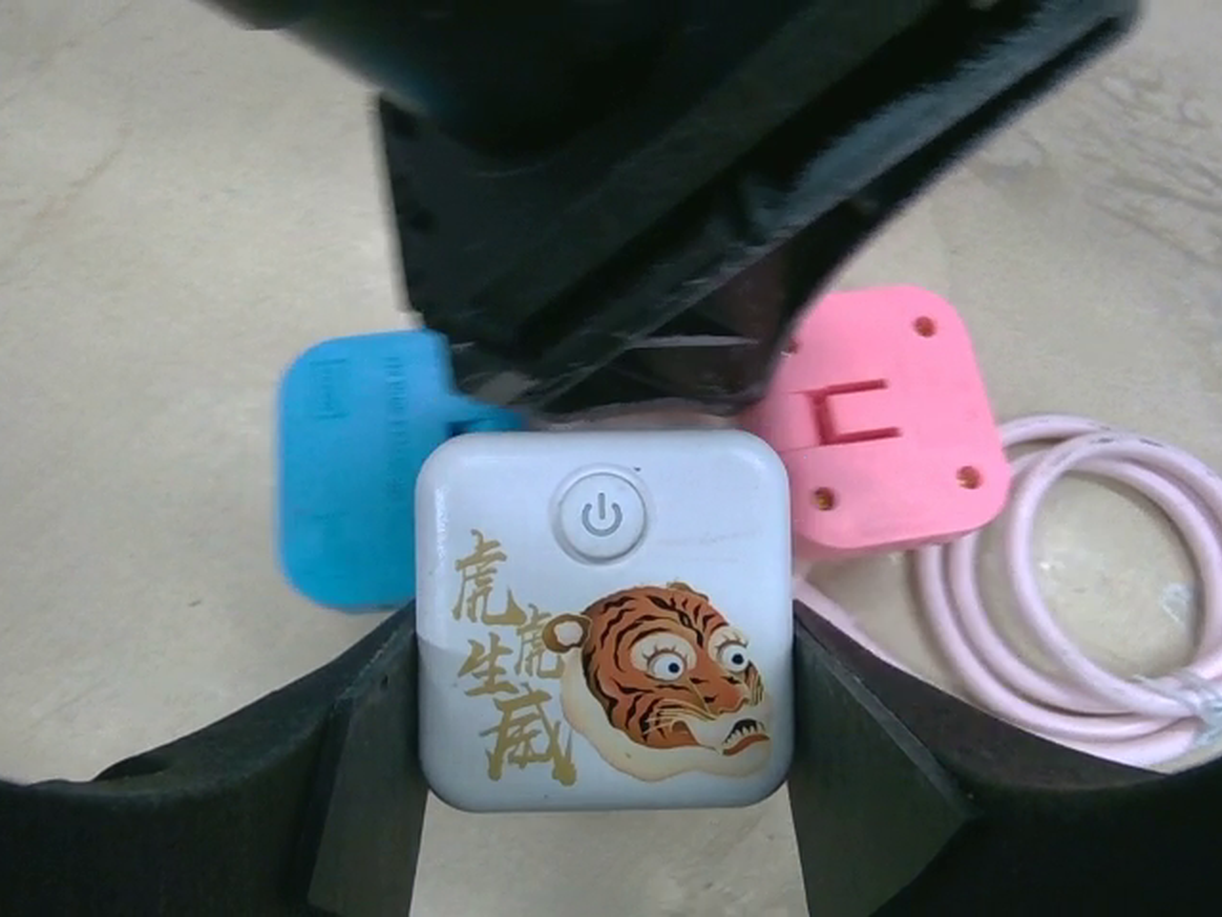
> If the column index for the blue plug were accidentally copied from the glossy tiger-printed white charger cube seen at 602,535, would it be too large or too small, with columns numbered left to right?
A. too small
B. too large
B
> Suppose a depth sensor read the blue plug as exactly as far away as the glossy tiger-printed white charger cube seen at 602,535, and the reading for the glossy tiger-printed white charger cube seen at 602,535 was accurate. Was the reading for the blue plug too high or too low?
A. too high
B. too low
B
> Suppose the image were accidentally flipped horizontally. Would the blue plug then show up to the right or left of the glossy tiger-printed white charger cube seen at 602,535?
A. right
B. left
A
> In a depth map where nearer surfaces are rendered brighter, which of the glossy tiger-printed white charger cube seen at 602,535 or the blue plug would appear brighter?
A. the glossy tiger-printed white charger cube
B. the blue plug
A
